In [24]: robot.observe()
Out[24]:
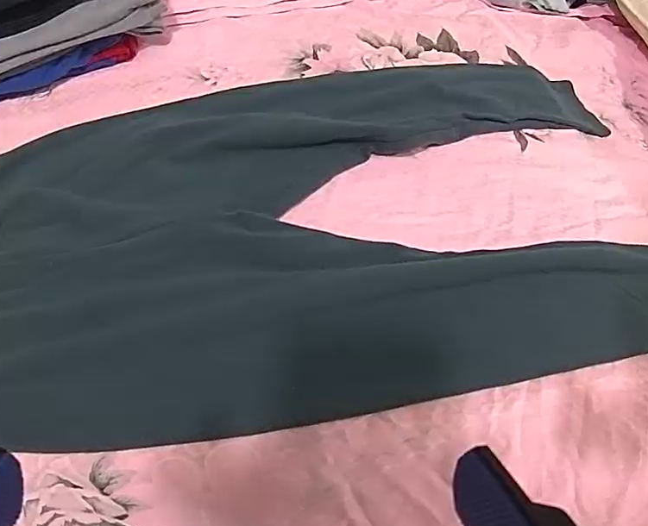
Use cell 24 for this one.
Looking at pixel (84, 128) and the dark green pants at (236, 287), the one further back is pixel (84, 128).
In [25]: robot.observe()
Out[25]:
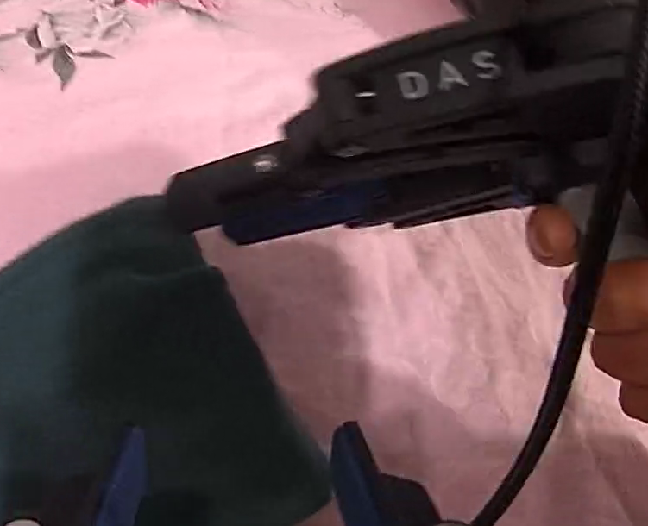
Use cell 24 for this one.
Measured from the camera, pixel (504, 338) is thirty-seven centimetres away.
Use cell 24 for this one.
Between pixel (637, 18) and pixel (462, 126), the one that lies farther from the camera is pixel (637, 18).
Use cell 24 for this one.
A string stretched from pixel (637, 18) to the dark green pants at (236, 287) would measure seventy-seven centimetres.
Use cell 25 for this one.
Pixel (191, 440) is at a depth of fifteen centimetres.
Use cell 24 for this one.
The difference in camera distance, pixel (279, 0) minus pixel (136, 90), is eleven centimetres.
